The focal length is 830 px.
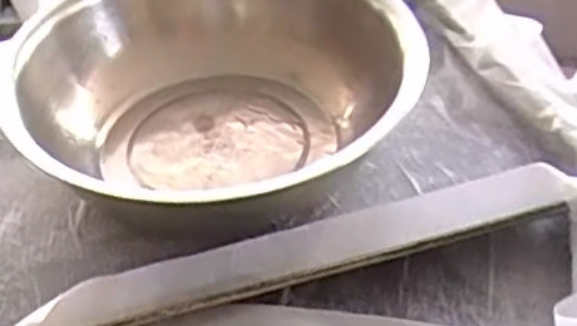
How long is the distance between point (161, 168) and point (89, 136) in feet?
0.274

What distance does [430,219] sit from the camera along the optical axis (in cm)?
73.3

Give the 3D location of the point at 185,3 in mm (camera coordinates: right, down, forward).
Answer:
(-108, -166, 864)

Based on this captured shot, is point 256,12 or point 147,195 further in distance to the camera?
point 256,12

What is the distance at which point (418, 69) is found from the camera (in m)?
0.746

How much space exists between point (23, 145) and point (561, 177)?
463mm

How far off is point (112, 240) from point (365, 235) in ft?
0.749

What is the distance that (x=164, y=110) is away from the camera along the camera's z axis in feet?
2.973

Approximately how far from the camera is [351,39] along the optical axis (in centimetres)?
88.9

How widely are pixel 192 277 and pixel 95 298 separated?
3.23 inches

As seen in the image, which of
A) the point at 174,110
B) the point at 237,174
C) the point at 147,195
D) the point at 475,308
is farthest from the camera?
the point at 174,110

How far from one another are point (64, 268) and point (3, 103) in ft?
0.525

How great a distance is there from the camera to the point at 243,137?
86.3cm

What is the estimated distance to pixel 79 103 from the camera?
31.75 inches

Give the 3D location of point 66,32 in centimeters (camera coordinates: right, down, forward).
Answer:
(-22.1, -13.1, 81.3)

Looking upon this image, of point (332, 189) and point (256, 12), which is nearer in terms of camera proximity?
point (332, 189)

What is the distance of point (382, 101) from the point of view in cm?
84.1

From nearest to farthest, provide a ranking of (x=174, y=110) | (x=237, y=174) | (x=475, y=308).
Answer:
(x=475, y=308)
(x=237, y=174)
(x=174, y=110)

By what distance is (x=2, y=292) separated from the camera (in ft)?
2.351

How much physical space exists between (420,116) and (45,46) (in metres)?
0.391

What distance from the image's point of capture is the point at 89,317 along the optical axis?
654 mm

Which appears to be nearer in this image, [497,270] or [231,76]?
[497,270]

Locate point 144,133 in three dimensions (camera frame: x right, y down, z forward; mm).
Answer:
(-154, -32, 886)
